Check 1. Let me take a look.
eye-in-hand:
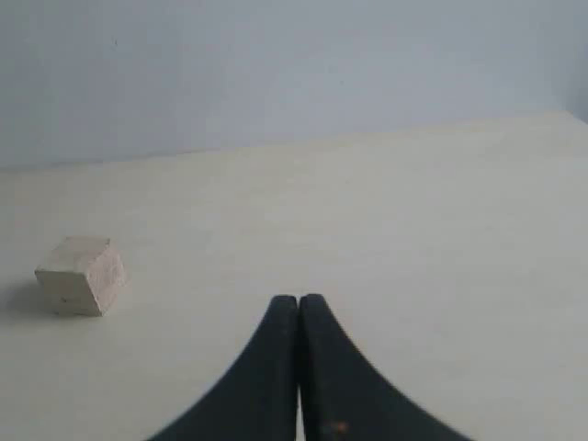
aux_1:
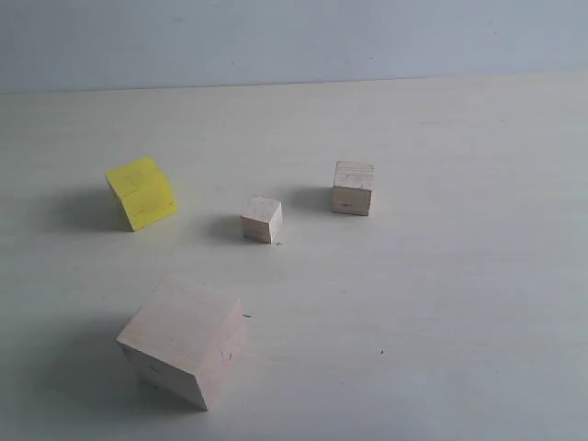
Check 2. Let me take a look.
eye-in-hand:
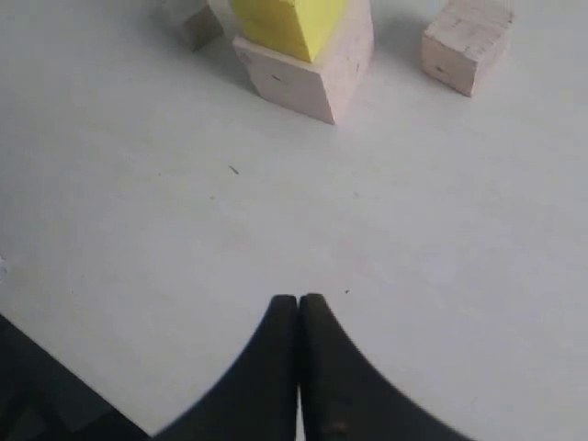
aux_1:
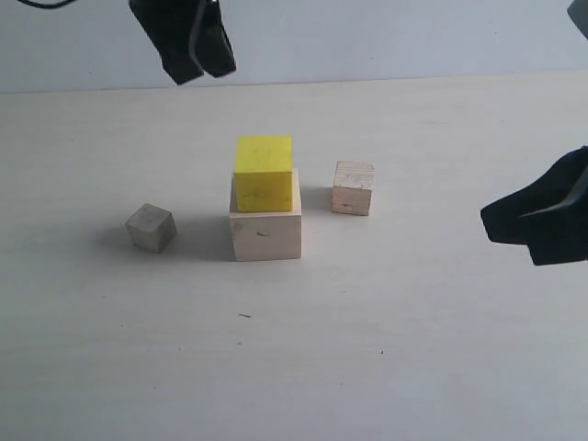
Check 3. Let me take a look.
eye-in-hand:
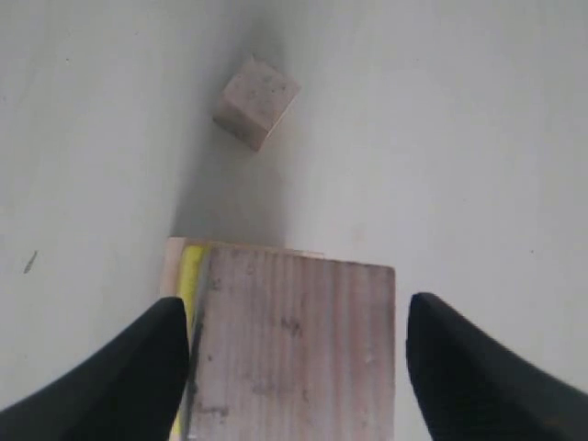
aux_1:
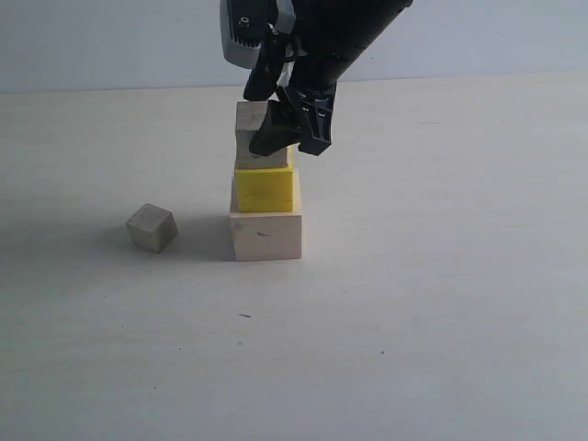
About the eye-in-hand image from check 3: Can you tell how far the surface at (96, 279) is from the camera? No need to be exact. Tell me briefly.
About 281 mm.
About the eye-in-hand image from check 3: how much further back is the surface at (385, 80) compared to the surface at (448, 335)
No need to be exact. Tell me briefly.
The gap is 277 mm.
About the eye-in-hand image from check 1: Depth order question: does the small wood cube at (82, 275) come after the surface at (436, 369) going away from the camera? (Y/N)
Y
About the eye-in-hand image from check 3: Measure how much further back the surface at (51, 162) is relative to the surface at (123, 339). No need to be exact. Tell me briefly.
196 mm behind.
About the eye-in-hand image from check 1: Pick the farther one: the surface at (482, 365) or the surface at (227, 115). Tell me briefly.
Looks like the surface at (227, 115).
